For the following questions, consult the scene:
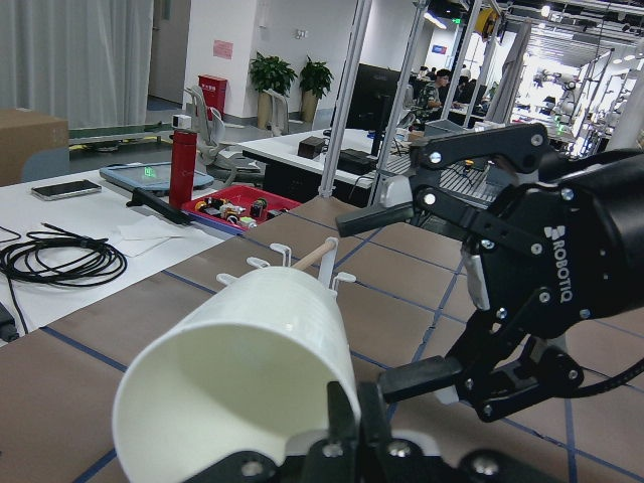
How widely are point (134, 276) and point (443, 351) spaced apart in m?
0.634

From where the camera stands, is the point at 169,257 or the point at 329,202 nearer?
the point at 169,257

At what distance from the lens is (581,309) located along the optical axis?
0.740ft

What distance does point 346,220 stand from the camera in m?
0.223

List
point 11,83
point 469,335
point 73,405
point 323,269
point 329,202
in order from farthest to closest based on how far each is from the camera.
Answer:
point 11,83
point 329,202
point 323,269
point 73,405
point 469,335

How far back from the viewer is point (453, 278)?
3.600 ft

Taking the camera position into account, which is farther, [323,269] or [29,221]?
[29,221]

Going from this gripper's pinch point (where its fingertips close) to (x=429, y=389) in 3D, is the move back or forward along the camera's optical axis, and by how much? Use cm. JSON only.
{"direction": "forward", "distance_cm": 9.0}

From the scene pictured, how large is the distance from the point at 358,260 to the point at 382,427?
0.959m

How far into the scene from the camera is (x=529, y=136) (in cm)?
21.5

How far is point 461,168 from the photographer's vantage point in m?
0.319

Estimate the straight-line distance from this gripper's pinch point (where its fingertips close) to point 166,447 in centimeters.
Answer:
6.9

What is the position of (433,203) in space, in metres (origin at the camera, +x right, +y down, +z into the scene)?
(0.050, -0.018, 0.217)

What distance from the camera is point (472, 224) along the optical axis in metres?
0.218

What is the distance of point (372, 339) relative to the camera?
796 mm

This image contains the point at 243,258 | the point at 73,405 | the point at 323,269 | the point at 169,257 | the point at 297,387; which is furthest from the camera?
the point at 169,257

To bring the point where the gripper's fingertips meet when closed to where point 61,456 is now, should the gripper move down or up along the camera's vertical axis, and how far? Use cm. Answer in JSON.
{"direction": "down", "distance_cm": 16.3}

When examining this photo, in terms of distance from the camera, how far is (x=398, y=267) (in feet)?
3.584

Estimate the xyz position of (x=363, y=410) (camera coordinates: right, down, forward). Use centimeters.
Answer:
(1.2, 4.9, 13.7)

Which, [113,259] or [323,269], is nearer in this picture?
[323,269]

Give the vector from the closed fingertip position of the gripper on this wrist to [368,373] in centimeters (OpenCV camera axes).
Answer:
(5.5, 14.0, 54.8)

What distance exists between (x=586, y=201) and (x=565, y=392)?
10.0 centimetres

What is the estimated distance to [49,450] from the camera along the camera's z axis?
48.5cm

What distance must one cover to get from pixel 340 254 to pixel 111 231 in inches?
21.93

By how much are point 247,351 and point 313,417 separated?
0.137ft

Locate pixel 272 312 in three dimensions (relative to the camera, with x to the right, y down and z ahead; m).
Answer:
(-0.017, 0.023, 0.156)

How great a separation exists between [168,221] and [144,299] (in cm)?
51.6
